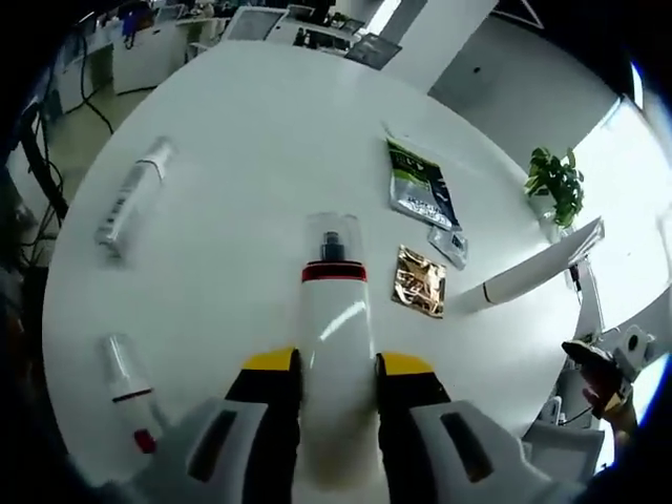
The spot at (324, 128) vs the spot at (490, 182), which is nearer the lens?
the spot at (324, 128)
Seen from the camera, which is farther off, the spot at (440, 193) or the spot at (475, 140)?
the spot at (475, 140)
What's the depth to the spot at (437, 237)? [mm]
about 256 mm
Does the spot at (292, 140) or the spot at (485, 105) sit farther from the camera?
the spot at (485, 105)
How far would I have to move to get from the spot at (437, 237) to the spot at (292, 140) in a straight line? [mm]
about 215 mm
